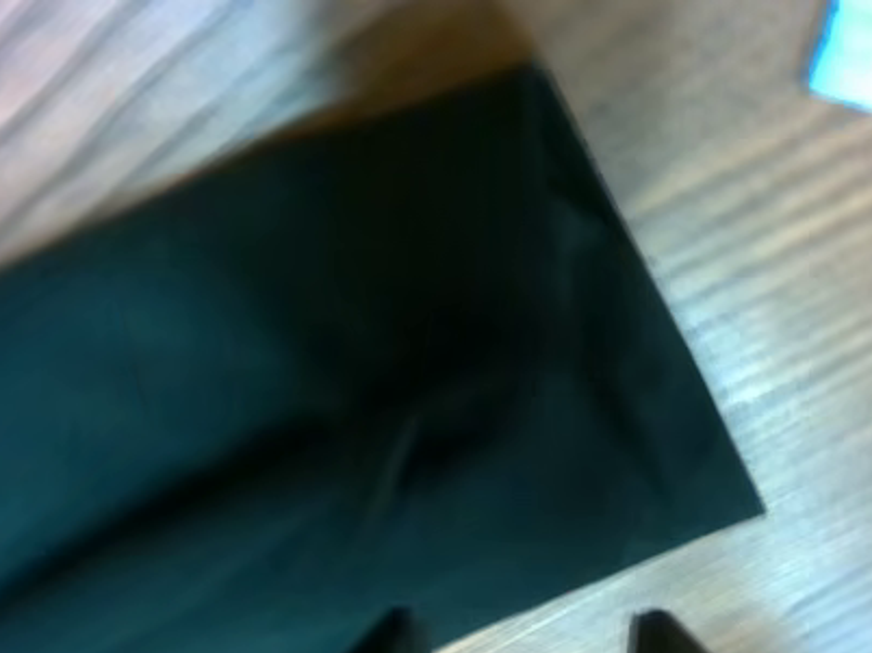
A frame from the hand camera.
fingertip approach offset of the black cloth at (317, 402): 3.6 inches
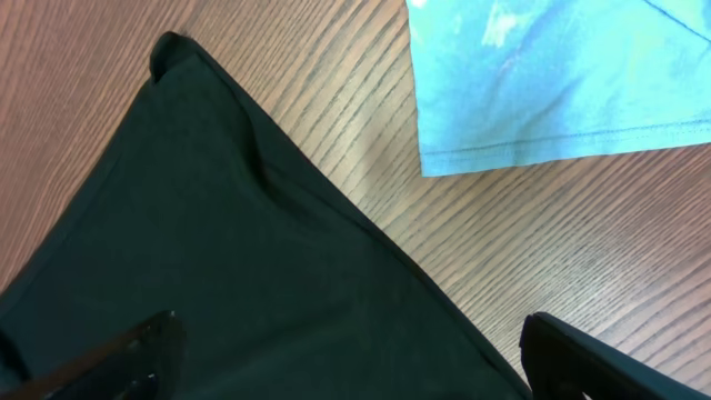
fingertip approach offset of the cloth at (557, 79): 6.4 inches
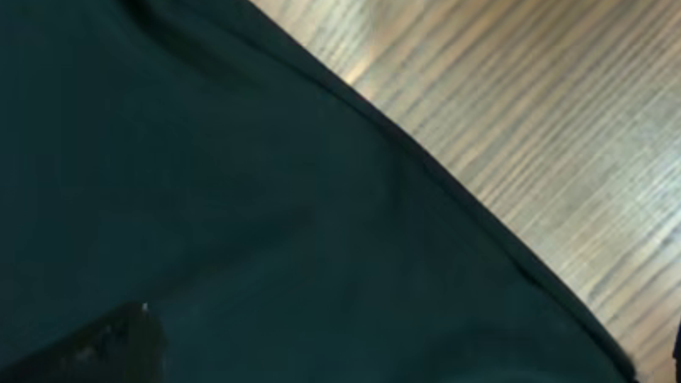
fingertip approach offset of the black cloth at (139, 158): 6.8 inches
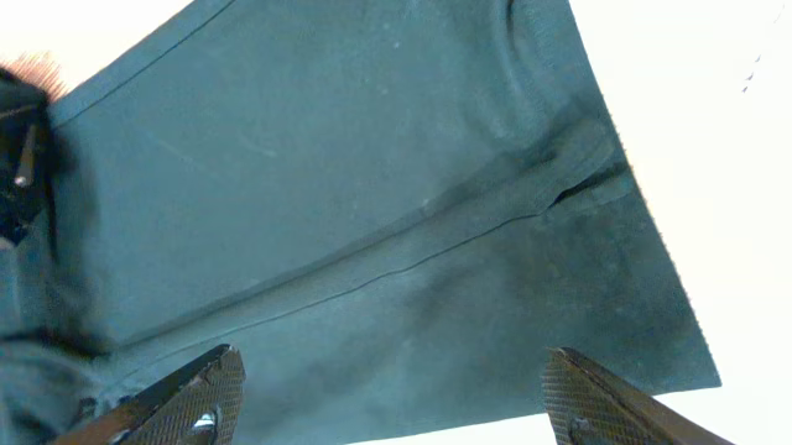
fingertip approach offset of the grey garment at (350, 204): 6.1 inches
